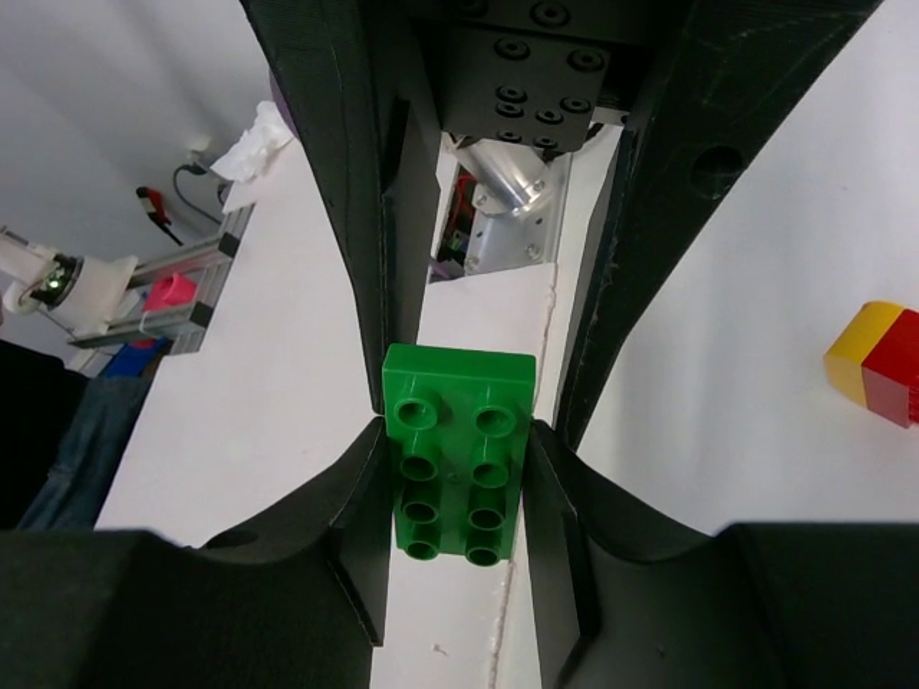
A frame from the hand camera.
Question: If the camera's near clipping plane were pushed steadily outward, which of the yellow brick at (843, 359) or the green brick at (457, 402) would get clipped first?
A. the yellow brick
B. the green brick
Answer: B.

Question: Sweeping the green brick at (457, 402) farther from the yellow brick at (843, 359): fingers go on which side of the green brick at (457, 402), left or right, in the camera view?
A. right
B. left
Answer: A.

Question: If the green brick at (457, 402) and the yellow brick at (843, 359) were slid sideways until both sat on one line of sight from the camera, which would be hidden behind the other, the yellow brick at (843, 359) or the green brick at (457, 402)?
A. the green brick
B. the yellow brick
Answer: B.

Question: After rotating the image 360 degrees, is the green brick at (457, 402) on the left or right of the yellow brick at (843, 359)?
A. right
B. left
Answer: B.

